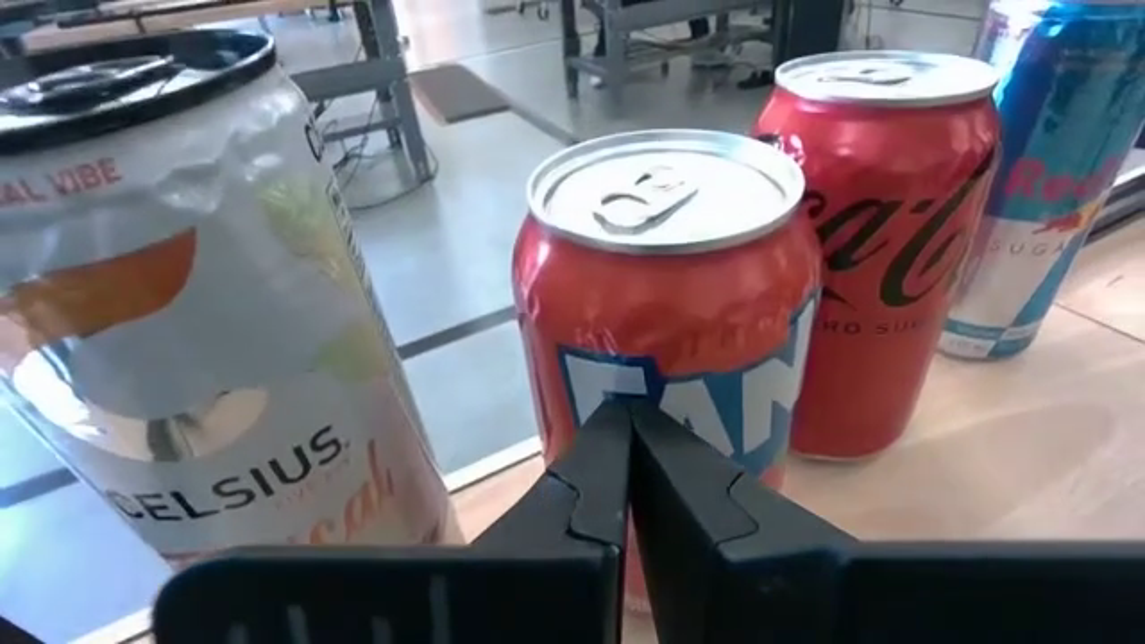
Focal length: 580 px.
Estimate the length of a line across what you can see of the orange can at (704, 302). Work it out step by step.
Real size ≈ 6.0 cm
Edge pixels: (513, 290), (817, 310)
Apparent size = √((817 − 513)² + (310 − 290)²) = 305 px
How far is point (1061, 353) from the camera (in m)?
0.240
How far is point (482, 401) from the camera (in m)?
1.571
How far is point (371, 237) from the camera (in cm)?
238.9
